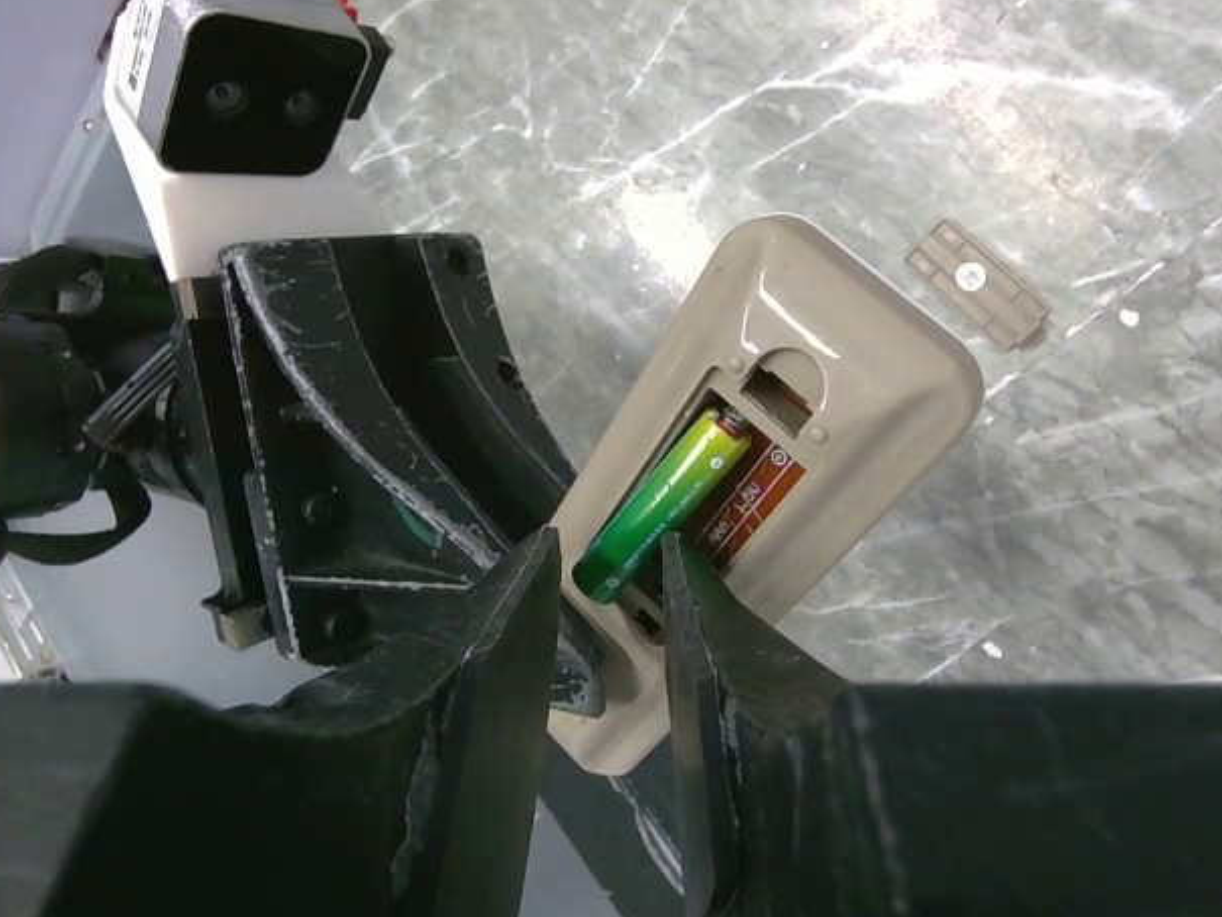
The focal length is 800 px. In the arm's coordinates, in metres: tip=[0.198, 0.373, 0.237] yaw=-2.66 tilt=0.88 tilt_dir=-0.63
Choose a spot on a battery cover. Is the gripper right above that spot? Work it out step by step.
Battery cover: pixel (976, 275)
Where the gripper would land: (872, 443)
Gap right in the picture ≈ 0.039 m
Gap up in the picture ≈ 0.070 m
Picture right, in the arm's axes = (cos(yaw), sin(yaw)) = (cos(-2.66), sin(-2.66)) = (-0.886, -0.463)
Picture up, in the arm's axes = (-sin(yaw), cos(yaw)) = (0.463, -0.886)
Move = gap right × picture right + gap up × picture up = 0.039 × (-0.886, -0.463) + 0.070 × (0.463, -0.886) = (-0.002, -0.080) m
Goal = tip + move = (0.198, 0.373) + (-0.002, -0.080) = (0.196, 0.293) m
Distance to move = √((-0.002)² + (-0.080)²) = 0.080 m
Lined up (within 0.02 m)? 0.080 ≥ 0.02, so no
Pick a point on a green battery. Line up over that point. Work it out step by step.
Green battery: pixel (663, 497)
Where the gripper would land: (872, 443)
Gap right in the picture ≈ 0.011 m (measured in the arm's xy plane; from this camera angle, the point appears left of the landing spot)
Gap up in the picture ≈ 0.010 m (measured in the arm's xy plane; from this camera angle, the point appears below the landing spot)
Picture right, in the arm's axes = (cos(yaw), sin(yaw)) = (cos(-2.66), sin(-2.66)) = (-0.886, -0.463)
Picture up, in the arm's axes = (-sin(yaw), cos(yaw)) = (0.463, -0.886)
Move = gap right × picture right + gap up × picture up = 0.011 × (-0.886, -0.463) + 0.010 × (0.463, -0.886) = (-0.005, -0.014) m
Goal = tip + move = (0.198, 0.373) + (-0.005, -0.014) = (0.193, 0.359) m
Distance to move = √((-0.005)² + (-0.014)²) = 0.015 m
Lined up already (within 0.02 m)? 0.015 < 0.02, so yes
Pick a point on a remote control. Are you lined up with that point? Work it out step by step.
Remote control: pixel (865, 400)
Where the gripper would land: (872, 443)
Gap right in the picture ≈ 0.047 m
Gap up in the picture ≈ 0.028 m
Picture right, in the arm's axes = (cos(yaw), sin(yaw)) = (cos(-2.66), sin(-2.66)) = (-0.886, -0.463)
Picture up, in the arm's axes = (-sin(yaw), cos(yaw)) = (0.463, -0.886)
Move = gap right × picture right + gap up × picture up = 0.047 × (-0.886, -0.463) + 0.028 × (0.463, -0.886) = (-0.029, -0.047) m
Goal = tip + move = (0.198, 0.373) + (-0.029, -0.047) = (0.169, 0.326) m
Distance to move = √((-0.029)² + (-0.047)²) = 0.055 m
Lined up (within 0.02 m)? 0.055 ≥ 0.02, so no
